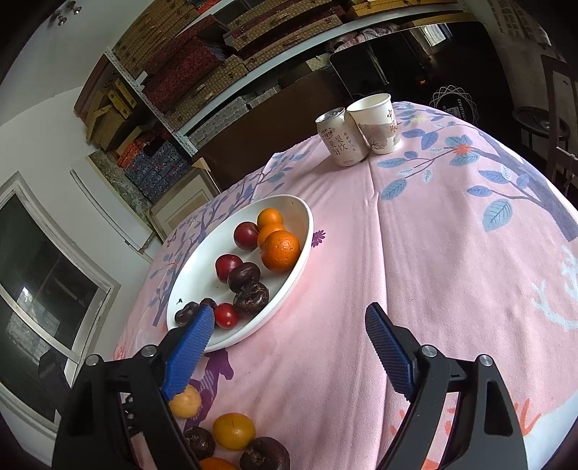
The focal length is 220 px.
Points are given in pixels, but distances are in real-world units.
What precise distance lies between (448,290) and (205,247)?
14.64 inches

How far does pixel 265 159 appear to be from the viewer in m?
1.131

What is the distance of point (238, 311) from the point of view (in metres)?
0.225

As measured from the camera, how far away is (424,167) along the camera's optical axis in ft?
0.753

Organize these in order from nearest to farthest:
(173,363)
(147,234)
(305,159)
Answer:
(173,363), (305,159), (147,234)

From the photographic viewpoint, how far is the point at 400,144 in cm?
29.4

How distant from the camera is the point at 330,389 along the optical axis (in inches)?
5.69

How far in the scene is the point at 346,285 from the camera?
8.03 inches

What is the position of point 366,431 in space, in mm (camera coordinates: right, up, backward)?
(51, -125, -105)

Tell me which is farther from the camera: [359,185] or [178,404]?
[359,185]

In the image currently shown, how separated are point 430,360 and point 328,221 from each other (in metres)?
0.232

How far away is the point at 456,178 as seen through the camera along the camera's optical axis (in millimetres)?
184

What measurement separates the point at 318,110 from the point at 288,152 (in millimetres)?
575

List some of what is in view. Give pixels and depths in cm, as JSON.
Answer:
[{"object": "drink can", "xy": [340, 137], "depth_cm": 30.9}, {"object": "paper cup", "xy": [378, 123], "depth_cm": 26.7}]

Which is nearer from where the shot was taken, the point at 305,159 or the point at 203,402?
the point at 203,402

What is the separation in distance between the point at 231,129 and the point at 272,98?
0.926 feet

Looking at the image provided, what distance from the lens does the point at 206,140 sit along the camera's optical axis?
1.130m

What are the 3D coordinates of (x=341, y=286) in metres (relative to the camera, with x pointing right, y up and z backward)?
(0.048, -0.038, -0.207)
